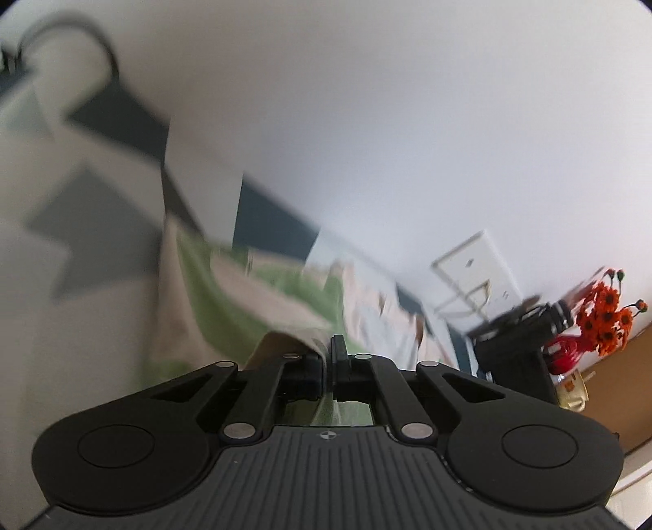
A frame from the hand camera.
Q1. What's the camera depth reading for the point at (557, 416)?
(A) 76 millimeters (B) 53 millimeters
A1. B

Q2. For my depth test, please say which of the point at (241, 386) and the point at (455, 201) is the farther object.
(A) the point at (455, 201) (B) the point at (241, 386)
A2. A

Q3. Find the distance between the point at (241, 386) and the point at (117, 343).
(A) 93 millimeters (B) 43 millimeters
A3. A

